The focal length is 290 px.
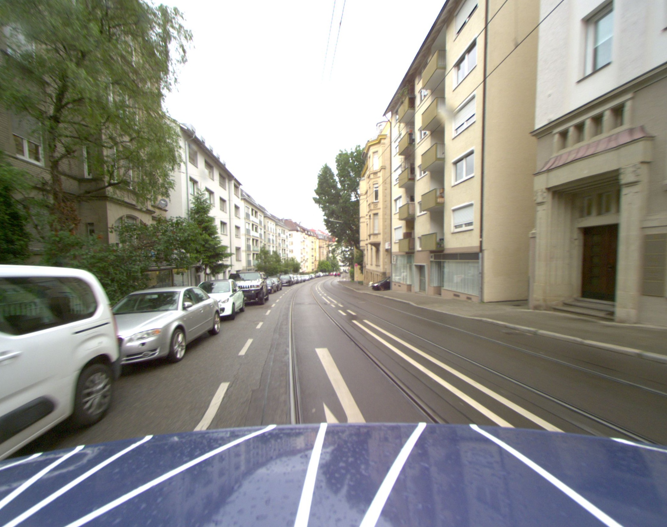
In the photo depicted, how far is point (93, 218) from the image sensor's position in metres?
12.9

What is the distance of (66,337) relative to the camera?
2906mm

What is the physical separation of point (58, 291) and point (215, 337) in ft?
16.6

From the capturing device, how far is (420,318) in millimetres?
10786

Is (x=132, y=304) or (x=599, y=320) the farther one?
(x=599, y=320)

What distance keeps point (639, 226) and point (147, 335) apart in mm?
11504

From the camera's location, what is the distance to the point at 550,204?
10.2m

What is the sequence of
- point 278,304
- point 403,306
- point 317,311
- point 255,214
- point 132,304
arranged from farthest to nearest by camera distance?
point 255,214, point 278,304, point 403,306, point 317,311, point 132,304

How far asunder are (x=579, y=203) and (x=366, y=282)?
112 ft

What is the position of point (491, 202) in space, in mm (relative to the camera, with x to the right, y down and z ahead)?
(7299, -2767, 13904)

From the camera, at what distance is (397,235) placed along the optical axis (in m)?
27.1

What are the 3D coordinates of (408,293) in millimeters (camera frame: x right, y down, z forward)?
(5719, 2330, 22544)

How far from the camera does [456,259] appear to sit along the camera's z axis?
16.7 metres

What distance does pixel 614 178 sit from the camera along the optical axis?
8404 millimetres

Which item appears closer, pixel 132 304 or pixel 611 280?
pixel 132 304

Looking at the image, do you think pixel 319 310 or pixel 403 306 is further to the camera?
pixel 403 306

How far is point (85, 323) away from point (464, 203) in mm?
16295

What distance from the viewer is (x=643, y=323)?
7.63 m

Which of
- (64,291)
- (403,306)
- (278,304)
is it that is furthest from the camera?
(278,304)

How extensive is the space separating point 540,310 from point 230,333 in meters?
10.6

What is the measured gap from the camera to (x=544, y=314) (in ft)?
33.4

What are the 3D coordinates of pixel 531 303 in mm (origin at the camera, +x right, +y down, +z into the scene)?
(7309, 1518, 10984)

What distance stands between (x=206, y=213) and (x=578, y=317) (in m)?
25.0
